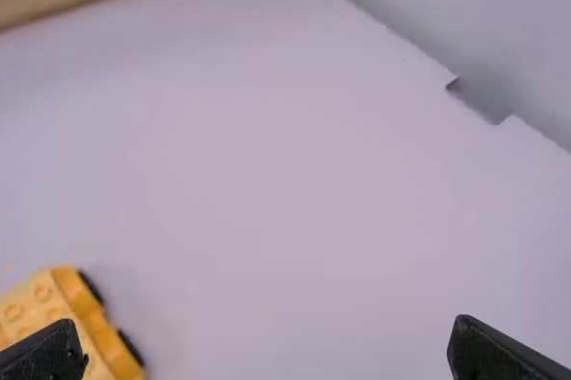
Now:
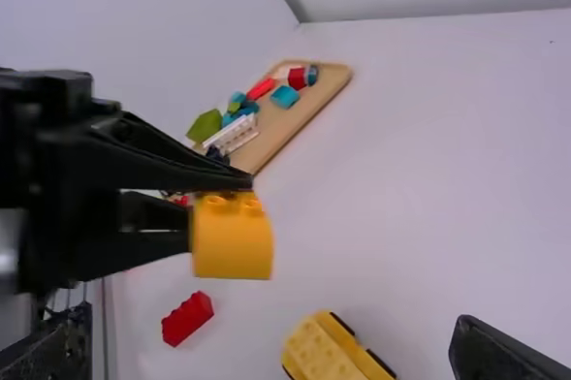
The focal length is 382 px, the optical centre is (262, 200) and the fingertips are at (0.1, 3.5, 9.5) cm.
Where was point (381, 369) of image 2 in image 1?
[128, 354]
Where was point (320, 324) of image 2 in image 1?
[59, 286]
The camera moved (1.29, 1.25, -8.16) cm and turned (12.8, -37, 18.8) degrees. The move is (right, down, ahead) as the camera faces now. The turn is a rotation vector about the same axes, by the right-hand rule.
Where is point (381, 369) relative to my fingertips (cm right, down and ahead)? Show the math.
In image 1: (128, 354)
Lens distortion: small
Corrected for the turn = (128, 354) rotated by (-12.8, 37, -18.8) degrees = (465, 472)
Parallax in y = 472 - 369 = 103 px
Pixels from centre = 472 - 200 = 272 px
Depth = (focal length * move down - pixels from centre * move ahead) / parallax = (382 * 1.25 - 272 * (-8.16)) / 103 = (477.5 - (-2219.52)) / 103 = 2697.02 / 103 = 26.2 cm
Right of the camera: about 8.2 cm
Down from the camera: about 11.8 cm
Offset = (right, down, depth) - fingertips = (8.2, 11.8, 26.2) - (0.1, 3.5, 9.5) = (8.1, 8.3, 16.7) cm
If I closed now, would that point be between the fingertips? no
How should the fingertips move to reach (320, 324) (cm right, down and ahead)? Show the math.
In image 1: (59, 286)
Lens distortion: small
Corrected for the turn = (59, 286) rotated by (-12.8, 37, -18.8) degrees = (366, 392)
Parallax in y = 392 - 324 = 68 px
Pixels from centre = 392 - 200 = 192 px
Depth = (focal length * move down - pixels from centre * move ahead) / parallax = (382 * 1.25 - 192 * (-8.16)) / 68 = (477.5 - (-1566.72)) / 68 = 2044.22 / 68 = 30.1 cm
Right of the camera = (x - centre x) * depth / focal length = (320 - 262) * 30.1 / 382 = 4.6 cm
Down from the camera = (y - centre y) * depth / focal length = (324 - 200) * 30.1 / 382 = 9.8 cm
Offset = (right, down, depth) - fingertips = (4.6, 9.8, 30.1) - (0.1, 3.5, 9.5) = (4.5, 6.3, 20.6) cm
If I closed now, would that point be between the fingertips? no
